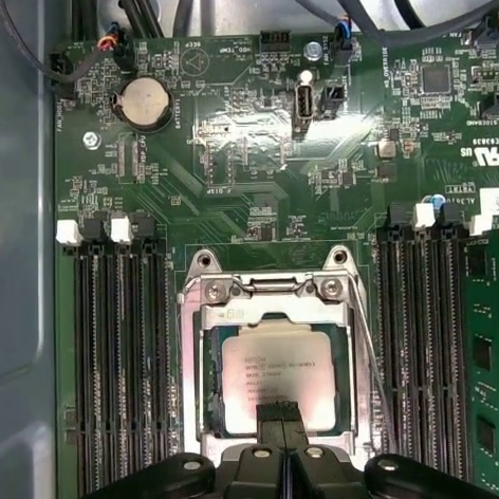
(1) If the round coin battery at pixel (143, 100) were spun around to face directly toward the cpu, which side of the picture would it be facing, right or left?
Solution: right
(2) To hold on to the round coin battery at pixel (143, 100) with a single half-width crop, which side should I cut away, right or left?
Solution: right
